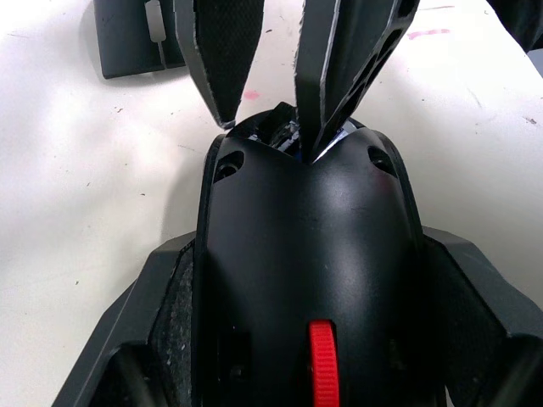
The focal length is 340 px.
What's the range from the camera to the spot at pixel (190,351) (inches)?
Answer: 2.7 in
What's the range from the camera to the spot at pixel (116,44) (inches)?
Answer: 5.7 in
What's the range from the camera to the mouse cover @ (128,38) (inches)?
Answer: 5.6 in
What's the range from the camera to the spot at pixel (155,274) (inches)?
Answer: 2.6 in
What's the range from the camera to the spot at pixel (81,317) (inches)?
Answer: 3.7 in
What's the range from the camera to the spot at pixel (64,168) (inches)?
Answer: 4.8 in
